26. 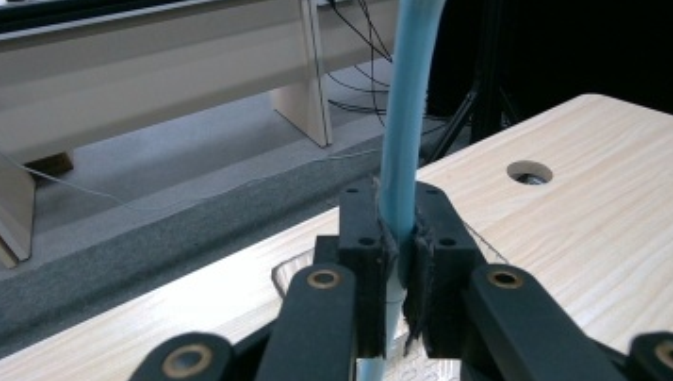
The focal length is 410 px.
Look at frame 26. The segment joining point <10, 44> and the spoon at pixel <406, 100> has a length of 1.48 metres.
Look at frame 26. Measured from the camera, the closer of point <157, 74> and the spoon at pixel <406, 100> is the spoon at pixel <406, 100>.
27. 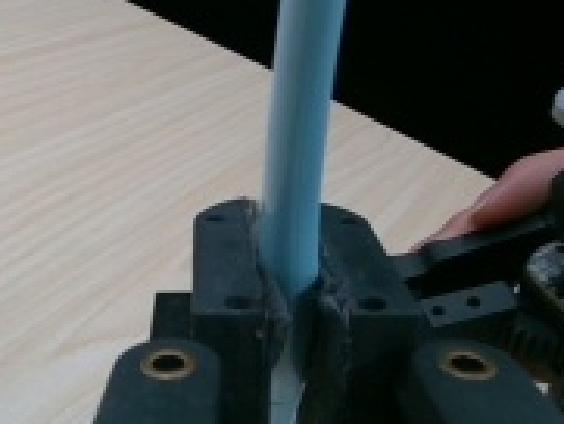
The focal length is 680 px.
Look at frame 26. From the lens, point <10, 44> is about 1.16 metres away.
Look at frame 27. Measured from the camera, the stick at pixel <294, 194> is 0.08 metres away.
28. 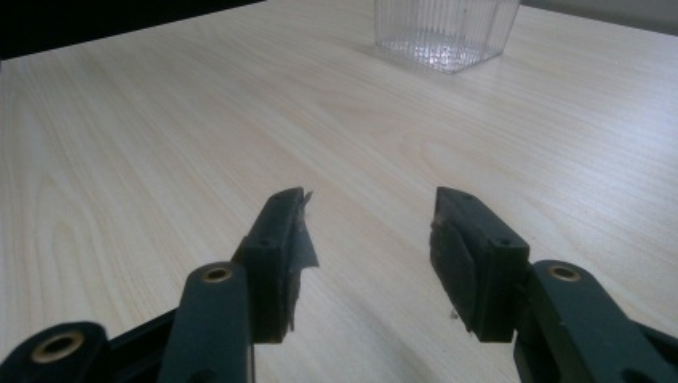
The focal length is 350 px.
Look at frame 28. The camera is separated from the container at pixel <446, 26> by 0.27 metres.
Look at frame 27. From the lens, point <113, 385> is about 0.07 metres away.
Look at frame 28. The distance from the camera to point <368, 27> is 0.38 metres.
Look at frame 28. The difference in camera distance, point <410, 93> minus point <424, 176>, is 0.07 metres.
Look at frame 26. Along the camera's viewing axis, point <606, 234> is 0.36 metres out.
